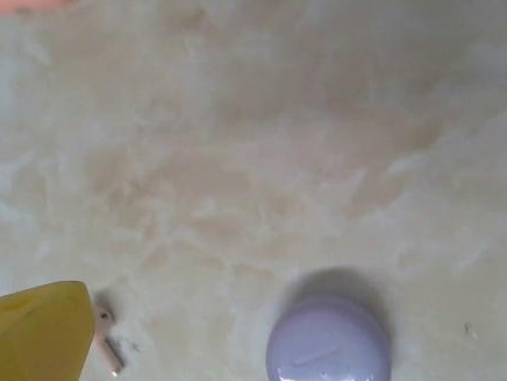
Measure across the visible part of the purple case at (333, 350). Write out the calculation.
Actual size: about 4.8 cm
Endpoints: (266, 350), (390, 350)
Size in the image = 390 - 266 = 124 px
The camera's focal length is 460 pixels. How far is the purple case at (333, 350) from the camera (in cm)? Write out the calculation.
Distance = focal length * actual size / size in the image = 460 * 4.8 / 124 = 17.8 cm
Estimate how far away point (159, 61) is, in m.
0.216
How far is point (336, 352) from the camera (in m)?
0.172
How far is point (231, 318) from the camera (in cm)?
20.0
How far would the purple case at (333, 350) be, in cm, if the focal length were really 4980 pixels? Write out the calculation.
Distance = focal length * actual size / size in the image = 4980 * 4.8 / 124 = 192.8 cm
